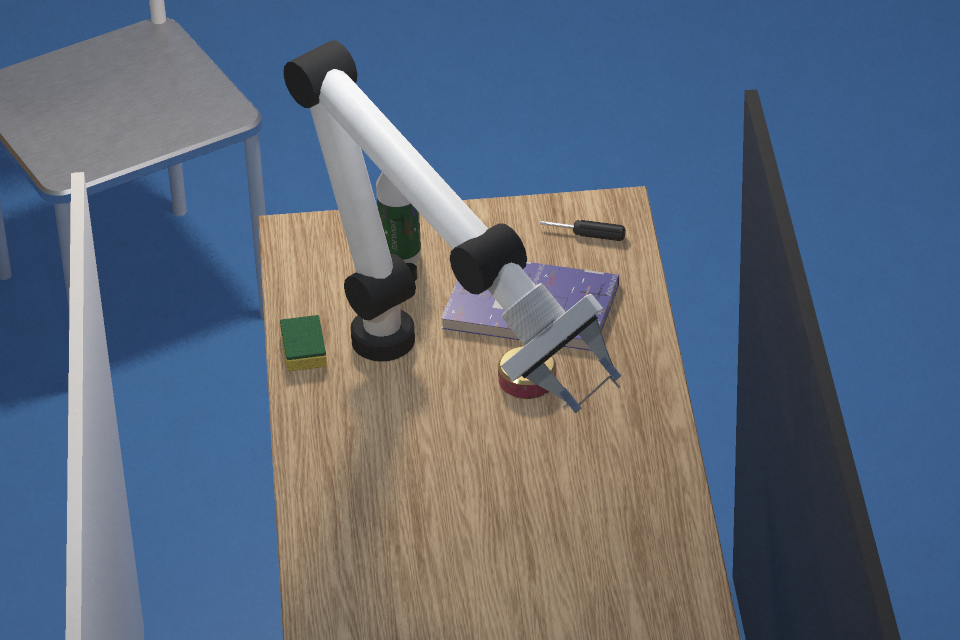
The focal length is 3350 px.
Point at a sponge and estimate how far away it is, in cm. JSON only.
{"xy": [303, 343], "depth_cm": 492.2}
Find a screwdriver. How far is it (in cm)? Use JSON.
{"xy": [593, 229], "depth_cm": 512.5}
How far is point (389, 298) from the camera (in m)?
4.865
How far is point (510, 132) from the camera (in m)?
6.833
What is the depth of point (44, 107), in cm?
616.0
